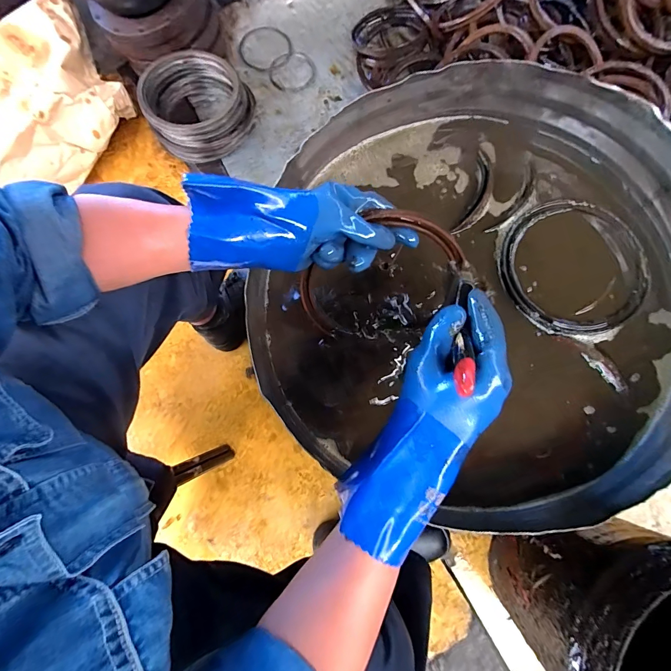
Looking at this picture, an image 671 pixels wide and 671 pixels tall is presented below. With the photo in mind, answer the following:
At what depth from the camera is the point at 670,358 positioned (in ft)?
1.557

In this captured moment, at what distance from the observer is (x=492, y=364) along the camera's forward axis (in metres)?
0.293

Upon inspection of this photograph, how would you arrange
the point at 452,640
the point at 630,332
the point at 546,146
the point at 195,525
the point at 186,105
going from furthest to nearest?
the point at 186,105 > the point at 195,525 > the point at 452,640 > the point at 546,146 > the point at 630,332

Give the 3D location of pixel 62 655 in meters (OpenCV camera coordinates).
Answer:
(-0.126, 0.148, 0.168)

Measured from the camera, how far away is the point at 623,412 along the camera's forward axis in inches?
18.18

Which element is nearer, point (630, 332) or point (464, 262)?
point (464, 262)

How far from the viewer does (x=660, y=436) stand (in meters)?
0.435

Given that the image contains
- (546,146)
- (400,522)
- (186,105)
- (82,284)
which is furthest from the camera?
(186,105)

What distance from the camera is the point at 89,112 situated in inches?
31.01

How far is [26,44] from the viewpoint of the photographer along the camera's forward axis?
30.14 inches

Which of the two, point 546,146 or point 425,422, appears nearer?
point 425,422

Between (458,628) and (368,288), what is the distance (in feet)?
2.119

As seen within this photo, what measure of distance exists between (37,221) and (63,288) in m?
0.054

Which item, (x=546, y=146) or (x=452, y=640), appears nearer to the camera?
(x=546, y=146)

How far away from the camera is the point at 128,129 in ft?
2.906

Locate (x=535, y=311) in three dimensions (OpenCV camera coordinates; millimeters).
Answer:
(266, -32, 484)

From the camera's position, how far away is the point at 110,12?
756mm

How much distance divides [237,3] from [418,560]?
1.258 metres

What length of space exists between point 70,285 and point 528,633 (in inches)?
29.03

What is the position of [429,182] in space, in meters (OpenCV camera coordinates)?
(0.137, -0.223, 0.528)

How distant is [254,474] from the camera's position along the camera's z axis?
0.754 m

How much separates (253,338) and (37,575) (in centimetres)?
29.8

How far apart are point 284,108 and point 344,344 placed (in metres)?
0.663
